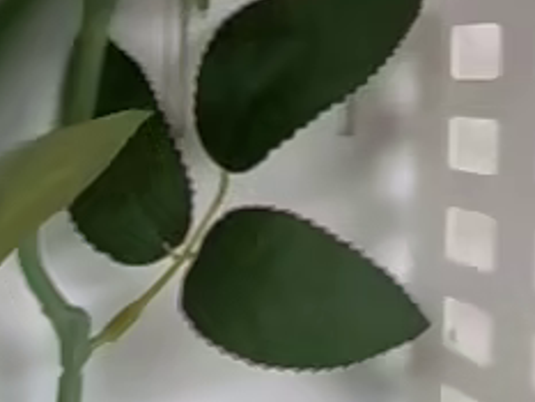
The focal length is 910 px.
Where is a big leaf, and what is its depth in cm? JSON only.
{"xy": [258, 285], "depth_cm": 19.7}
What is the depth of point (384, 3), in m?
0.223
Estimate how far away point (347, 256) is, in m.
0.201
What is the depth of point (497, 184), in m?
0.229
